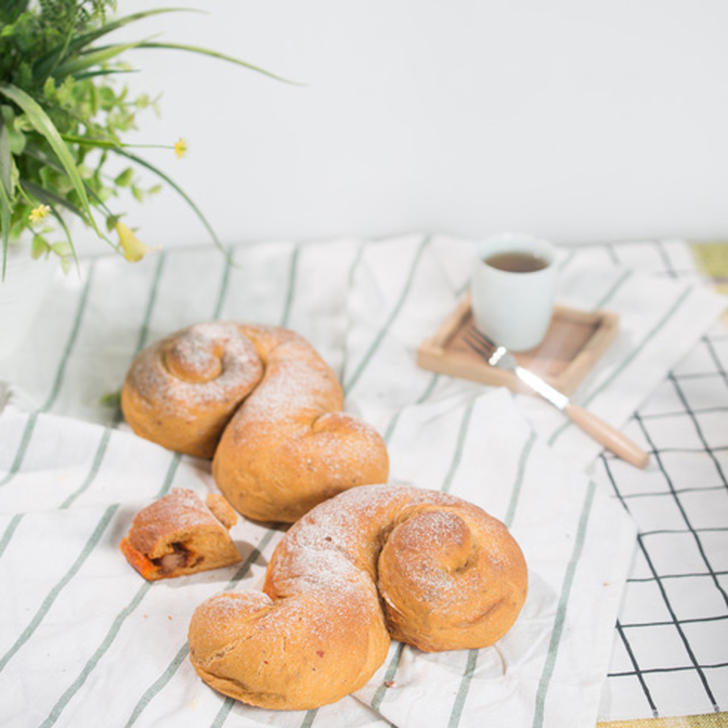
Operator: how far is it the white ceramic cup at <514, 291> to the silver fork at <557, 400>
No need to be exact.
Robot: The distance separating the white ceramic cup at <514, 291> and the silver fork at <557, 400> is roughly 80 mm.
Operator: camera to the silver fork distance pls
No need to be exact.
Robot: Measured from the camera, the silver fork is 936 mm away.
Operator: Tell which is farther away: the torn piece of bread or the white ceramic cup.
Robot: Between the torn piece of bread and the white ceramic cup, the object deeper in the scene is the white ceramic cup.
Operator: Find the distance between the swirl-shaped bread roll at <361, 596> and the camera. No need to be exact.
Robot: Measured from the camera, the swirl-shaped bread roll at <361, 596> is 763 mm away.
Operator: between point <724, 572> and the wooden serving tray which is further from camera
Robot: Out of point <724, 572> and the wooden serving tray, the one further from the camera is the wooden serving tray.
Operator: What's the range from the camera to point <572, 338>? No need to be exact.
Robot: The distance between the lens and point <572, 338> is 1008 mm.
